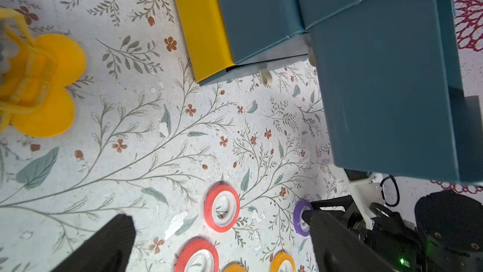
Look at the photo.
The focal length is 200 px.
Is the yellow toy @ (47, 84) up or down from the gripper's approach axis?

up

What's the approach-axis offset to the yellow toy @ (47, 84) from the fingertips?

8.9 centimeters

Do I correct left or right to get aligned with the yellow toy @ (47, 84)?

left

